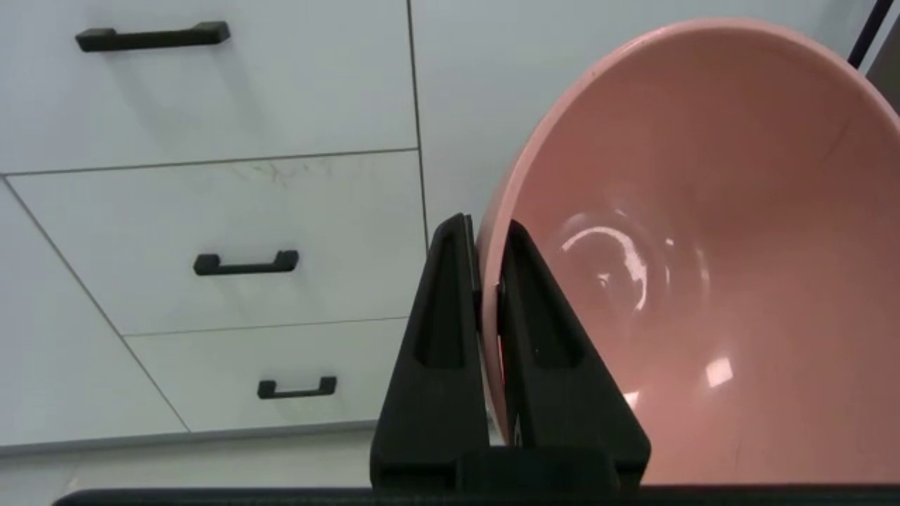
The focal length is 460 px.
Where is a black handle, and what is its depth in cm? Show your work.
Position in the image: (99, 40)
Endpoints: (78, 41), (228, 32)
Span in pixels = √((228 − 78)² + (41 − 32)²) = 150 px
Physical span ≈ 10.5 cm
Distance from the camera = focal length × physical span ÷ span in pixels = 460 × 10.5 ÷ 150 = 32.2 cm
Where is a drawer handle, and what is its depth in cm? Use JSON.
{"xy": [326, 388], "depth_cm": 61.7}
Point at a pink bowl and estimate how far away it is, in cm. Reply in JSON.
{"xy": [698, 189], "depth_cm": 17.7}
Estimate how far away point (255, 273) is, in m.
0.502
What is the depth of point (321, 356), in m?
0.593
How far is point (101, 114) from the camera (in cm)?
38.7
